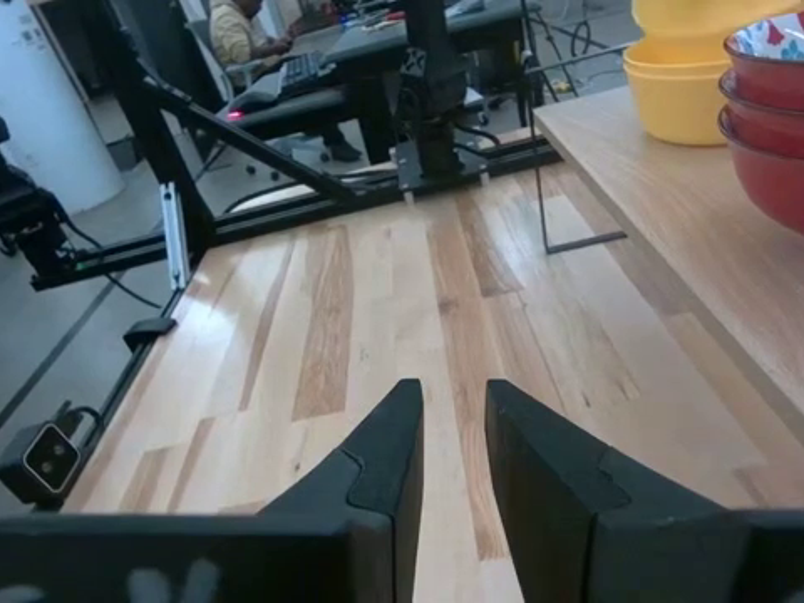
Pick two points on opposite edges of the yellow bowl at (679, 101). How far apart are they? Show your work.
Actual size ≈ 4.2 cm
Edges: (675, 77), (675, 143)
Size in pixels = 143 - 77 = 66 px
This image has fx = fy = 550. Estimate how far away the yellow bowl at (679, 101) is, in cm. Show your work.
Distance from the camera = focal length · actual size / size in pixels = 550 · 4.2 / 66 = 35.0 cm
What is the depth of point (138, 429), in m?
0.485
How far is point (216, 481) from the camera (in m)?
0.410
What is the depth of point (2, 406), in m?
2.170
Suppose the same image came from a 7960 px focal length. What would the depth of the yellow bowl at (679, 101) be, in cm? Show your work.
Distance from the camera = focal length · actual size / size in pixels = 7960 · 4.2 / 66 = 506.5 cm
